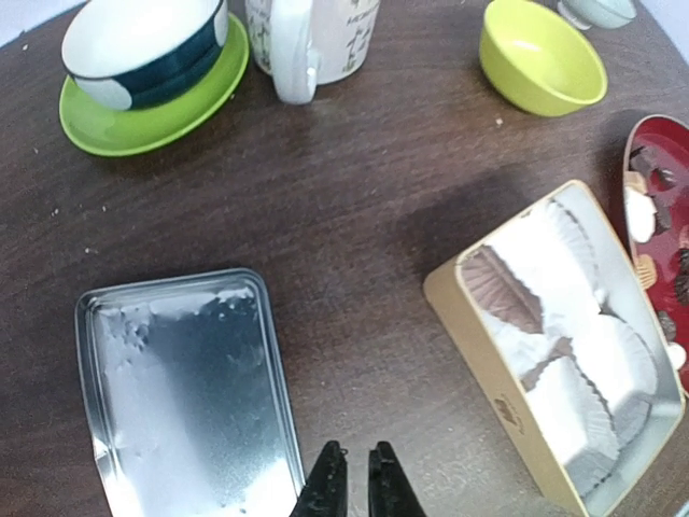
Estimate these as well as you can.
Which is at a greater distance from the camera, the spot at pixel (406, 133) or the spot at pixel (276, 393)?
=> Comparing the spot at pixel (406, 133) with the spot at pixel (276, 393), the object at greater depth is the spot at pixel (406, 133).
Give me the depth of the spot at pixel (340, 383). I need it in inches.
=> In camera coordinates, the spot at pixel (340, 383) has a depth of 7.8 in.
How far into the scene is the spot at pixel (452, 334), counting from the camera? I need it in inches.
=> Along the camera's viewing axis, the spot at pixel (452, 334) is 8.1 in out.
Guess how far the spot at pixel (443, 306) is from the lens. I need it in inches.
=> In camera coordinates, the spot at pixel (443, 306) has a depth of 7.8 in.
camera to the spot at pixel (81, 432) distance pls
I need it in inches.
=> Measured from the camera, the spot at pixel (81, 432) is 6.6 in away.
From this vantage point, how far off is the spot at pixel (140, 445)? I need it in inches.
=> The estimated depth of the spot at pixel (140, 445) from the camera is 6.8 in.
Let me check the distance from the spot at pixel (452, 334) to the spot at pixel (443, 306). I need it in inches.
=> The distance from the spot at pixel (452, 334) to the spot at pixel (443, 306) is 0.8 in.
